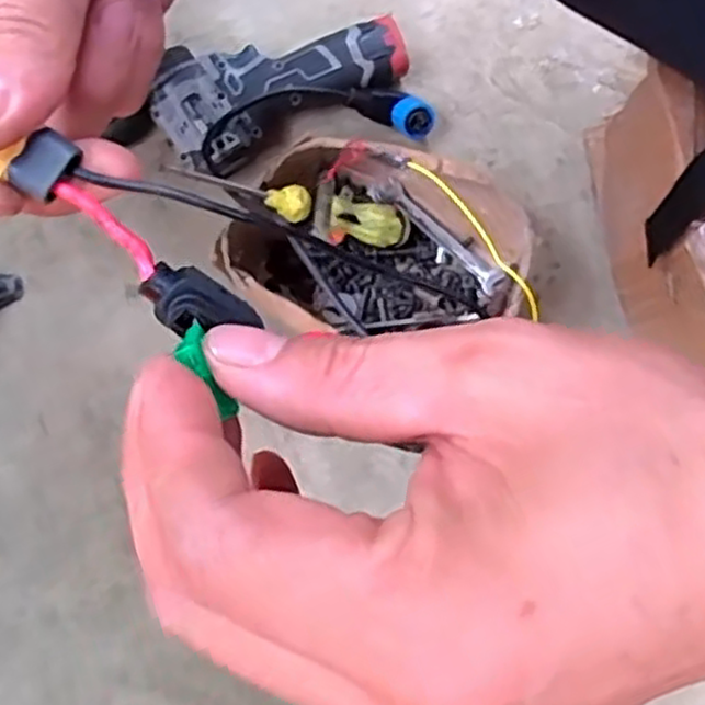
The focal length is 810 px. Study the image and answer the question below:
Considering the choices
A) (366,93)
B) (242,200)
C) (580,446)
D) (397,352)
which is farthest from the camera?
(366,93)

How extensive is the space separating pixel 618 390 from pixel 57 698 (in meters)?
0.605

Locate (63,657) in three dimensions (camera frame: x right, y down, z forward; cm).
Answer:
(-21.0, 21.8, 63.5)

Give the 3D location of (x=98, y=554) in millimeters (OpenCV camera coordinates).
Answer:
(-187, 145, 633)

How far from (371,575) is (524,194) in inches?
22.50

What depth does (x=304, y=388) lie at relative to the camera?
161 mm

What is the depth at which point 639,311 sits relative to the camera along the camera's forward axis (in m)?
0.589

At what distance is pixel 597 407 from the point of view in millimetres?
138

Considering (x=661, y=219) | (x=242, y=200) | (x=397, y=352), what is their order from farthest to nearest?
(x=242, y=200) > (x=661, y=219) > (x=397, y=352)

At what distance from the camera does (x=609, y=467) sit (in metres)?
0.130

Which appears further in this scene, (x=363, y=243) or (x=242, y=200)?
(x=363, y=243)

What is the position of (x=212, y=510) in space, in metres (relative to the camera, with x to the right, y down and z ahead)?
(-0.022, 0.025, 0.136)

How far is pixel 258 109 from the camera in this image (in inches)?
24.15

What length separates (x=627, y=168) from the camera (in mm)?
572

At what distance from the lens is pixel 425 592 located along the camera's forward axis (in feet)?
0.398

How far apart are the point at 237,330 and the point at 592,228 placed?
53.3 cm

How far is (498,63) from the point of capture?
669mm

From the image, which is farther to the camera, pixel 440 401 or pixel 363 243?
pixel 363 243

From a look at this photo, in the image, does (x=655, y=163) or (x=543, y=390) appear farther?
(x=655, y=163)

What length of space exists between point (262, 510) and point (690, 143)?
420mm

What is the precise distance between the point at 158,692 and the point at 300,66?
1.587ft

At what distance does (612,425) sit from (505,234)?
1.690 feet

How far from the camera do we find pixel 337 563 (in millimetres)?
127
